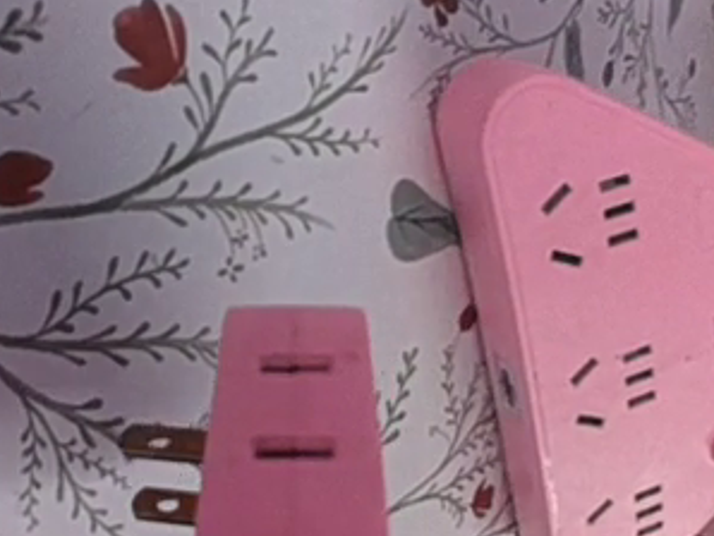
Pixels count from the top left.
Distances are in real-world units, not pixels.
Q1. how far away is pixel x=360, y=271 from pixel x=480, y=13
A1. Roughly 7.5 cm in a straight line.

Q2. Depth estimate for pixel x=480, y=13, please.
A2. Approximately 19.7 cm.

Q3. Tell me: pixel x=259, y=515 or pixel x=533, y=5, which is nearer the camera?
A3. Pixel x=259, y=515 is nearer.

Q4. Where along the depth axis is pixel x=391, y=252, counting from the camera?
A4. Depth: 18.0 cm.

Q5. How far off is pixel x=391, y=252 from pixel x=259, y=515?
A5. Looks like 11.7 cm.

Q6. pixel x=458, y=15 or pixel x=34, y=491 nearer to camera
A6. Pixel x=34, y=491 is in front.

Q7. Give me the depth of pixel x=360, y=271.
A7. Looks like 17.3 cm.

